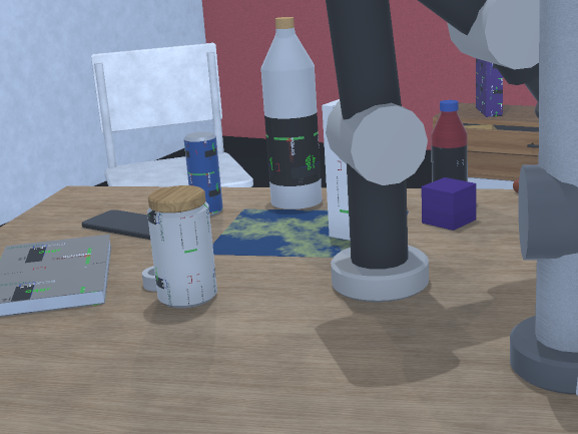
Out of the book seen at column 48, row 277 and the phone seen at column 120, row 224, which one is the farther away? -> The more distant is the phone.
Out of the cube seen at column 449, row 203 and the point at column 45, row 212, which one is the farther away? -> The more distant is the point at column 45, row 212.
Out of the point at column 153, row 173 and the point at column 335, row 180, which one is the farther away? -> The more distant is the point at column 153, row 173.
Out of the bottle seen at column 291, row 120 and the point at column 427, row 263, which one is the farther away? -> The more distant is the bottle seen at column 291, row 120.
